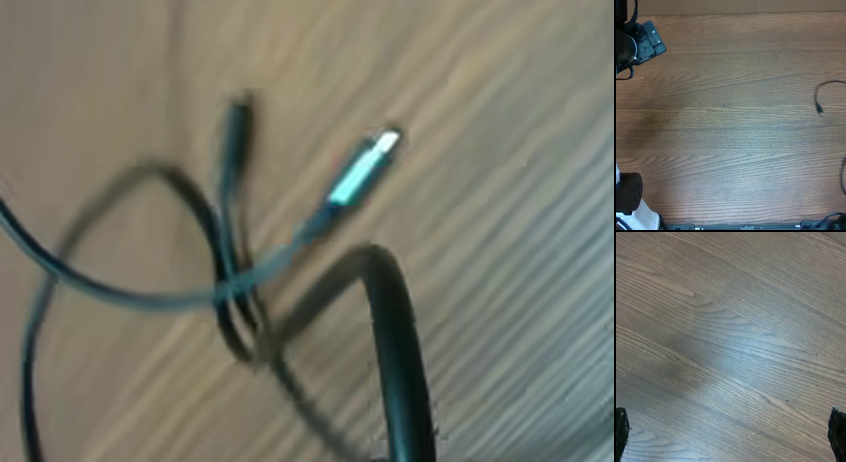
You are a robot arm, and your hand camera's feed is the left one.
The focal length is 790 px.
- measured depth of point (323, 154): 0.265 metres
- measured depth of the silver-tipped plug at (364, 167): 0.251 metres
- measured depth of point (581, 289): 0.189 metres
- measured depth of point (556, 275): 0.195 metres
- measured depth of point (369, 208): 0.246 metres
- measured depth of point (203, 84): 0.322 metres
